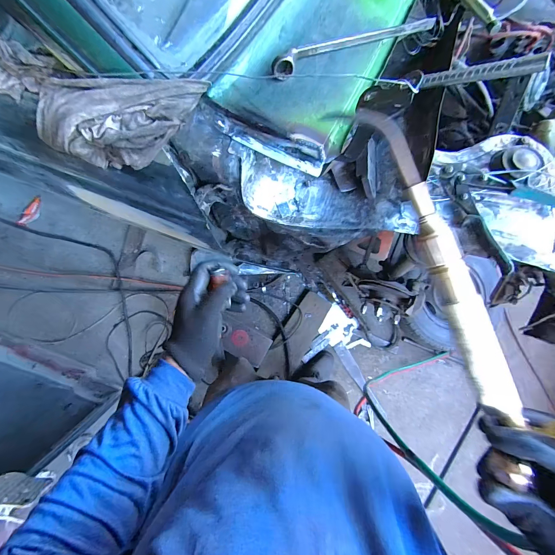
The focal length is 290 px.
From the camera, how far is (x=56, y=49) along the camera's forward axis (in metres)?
0.328

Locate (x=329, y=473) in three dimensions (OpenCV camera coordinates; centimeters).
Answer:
(5.1, 19.3, 28.2)

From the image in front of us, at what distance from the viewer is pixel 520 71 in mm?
394

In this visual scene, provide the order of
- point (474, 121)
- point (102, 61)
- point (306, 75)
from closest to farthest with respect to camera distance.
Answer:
point (102, 61), point (306, 75), point (474, 121)

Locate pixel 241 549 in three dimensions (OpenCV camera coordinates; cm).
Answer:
(-2.4, 18.4, 19.4)

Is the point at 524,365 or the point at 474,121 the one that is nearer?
the point at 474,121

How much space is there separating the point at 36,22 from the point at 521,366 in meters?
2.194

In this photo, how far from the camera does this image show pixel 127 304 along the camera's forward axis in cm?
136.6

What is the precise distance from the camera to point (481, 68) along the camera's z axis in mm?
414

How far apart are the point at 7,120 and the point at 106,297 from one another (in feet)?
3.407

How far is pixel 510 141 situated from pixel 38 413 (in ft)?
4.972

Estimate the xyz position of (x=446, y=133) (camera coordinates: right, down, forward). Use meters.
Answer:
(0.467, -0.398, 0.795)

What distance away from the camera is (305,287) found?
4.810 feet

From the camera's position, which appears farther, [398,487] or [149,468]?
[149,468]

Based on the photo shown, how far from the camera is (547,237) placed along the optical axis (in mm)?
456

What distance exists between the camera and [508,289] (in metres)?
1.034

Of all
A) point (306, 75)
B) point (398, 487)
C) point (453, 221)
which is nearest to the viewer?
point (398, 487)

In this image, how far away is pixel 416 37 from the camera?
0.506m

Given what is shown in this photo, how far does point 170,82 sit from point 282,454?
441 millimetres

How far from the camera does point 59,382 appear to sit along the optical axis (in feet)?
3.921

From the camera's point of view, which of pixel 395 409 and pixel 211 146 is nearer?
pixel 211 146

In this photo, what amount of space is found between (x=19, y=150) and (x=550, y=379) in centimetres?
231.2

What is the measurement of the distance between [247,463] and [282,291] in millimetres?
1153
